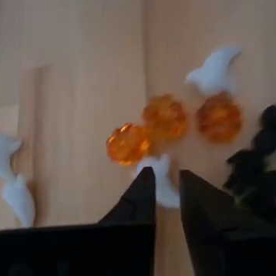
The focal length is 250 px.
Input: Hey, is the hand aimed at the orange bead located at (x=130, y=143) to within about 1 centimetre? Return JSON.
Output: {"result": false}
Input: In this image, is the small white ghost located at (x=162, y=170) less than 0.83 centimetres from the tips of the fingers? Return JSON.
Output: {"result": false}
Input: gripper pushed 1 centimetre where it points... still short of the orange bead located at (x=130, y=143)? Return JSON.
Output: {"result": true}
